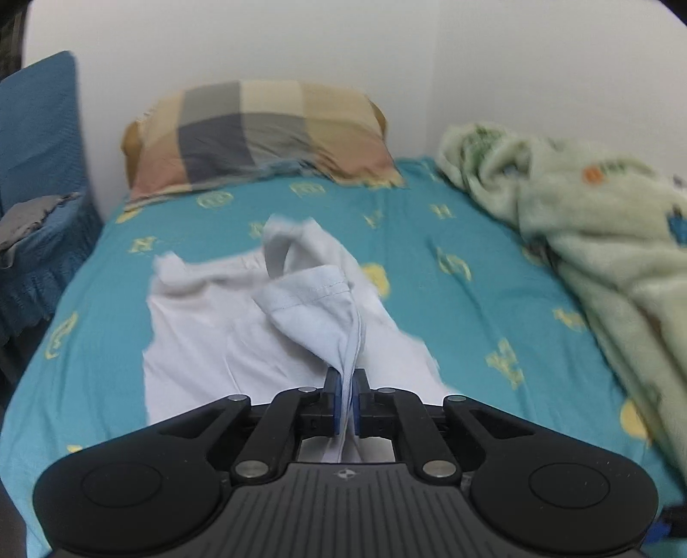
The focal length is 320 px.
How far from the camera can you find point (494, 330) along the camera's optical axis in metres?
0.331

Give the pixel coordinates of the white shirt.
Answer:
(241, 338)

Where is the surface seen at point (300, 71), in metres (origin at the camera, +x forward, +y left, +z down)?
(0.843, 0.152, -0.742)

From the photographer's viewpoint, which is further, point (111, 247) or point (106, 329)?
point (111, 247)

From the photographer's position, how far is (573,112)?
0.582 meters

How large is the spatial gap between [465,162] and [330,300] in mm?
654

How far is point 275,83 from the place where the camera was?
74.8 centimetres

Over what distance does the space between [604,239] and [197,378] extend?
19.13 inches

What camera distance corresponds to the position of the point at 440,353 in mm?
297

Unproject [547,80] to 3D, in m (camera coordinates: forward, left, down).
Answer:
(0.610, -0.563, -0.621)

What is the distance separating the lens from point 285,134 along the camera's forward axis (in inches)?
28.65

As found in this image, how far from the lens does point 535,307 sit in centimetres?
39.0

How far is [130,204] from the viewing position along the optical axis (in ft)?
1.880

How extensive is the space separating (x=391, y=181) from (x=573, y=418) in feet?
2.207

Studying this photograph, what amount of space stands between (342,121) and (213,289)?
71.6 cm

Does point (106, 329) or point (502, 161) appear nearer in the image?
point (106, 329)

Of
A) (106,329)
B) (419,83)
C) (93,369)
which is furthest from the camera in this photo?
(419,83)

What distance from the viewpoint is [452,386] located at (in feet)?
0.869
